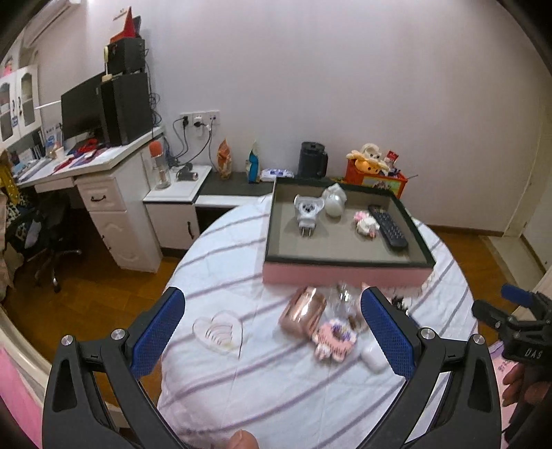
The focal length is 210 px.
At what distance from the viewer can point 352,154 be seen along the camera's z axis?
1017mm

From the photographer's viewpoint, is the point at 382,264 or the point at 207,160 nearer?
the point at 382,264

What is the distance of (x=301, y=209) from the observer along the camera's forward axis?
1.278ft

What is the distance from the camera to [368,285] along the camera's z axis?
0.30m

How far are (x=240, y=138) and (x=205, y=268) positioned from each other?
1026 millimetres

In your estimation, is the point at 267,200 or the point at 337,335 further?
the point at 267,200

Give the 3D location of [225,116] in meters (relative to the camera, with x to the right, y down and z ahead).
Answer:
(-0.259, -0.629, 1.081)

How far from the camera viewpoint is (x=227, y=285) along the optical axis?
30.1 cm

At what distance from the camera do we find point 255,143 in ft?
3.53

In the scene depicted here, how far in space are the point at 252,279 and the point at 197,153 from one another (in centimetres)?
113.4

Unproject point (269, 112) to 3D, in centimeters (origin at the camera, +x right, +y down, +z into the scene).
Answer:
(-0.7, -63.5, 106.6)

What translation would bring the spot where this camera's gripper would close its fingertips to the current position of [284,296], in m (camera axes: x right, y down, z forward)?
(0.020, 0.064, 0.163)

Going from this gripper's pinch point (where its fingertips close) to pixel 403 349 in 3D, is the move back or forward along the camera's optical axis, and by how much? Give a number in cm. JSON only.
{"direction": "back", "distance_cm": 7.0}

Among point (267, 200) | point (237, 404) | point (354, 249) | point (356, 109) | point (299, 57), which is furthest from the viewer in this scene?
point (356, 109)

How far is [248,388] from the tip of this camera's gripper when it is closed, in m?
0.16

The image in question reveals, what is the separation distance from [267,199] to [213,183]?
76.7 cm

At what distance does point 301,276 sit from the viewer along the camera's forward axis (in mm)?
294

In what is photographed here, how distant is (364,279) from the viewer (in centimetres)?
29.1

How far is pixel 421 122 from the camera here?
1002mm

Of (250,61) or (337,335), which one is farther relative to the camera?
(250,61)

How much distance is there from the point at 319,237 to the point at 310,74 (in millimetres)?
995

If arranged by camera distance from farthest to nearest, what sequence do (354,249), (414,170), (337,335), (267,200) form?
(414,170) → (267,200) → (354,249) → (337,335)

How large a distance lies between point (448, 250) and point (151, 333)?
55.2 cm

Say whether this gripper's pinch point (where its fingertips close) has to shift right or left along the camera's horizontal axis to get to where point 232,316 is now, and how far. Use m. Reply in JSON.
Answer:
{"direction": "left", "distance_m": 0.051}

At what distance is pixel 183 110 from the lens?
1.04 metres

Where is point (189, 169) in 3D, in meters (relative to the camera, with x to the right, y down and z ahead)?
(-0.484, -0.344, 1.178)

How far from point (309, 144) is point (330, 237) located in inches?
34.24
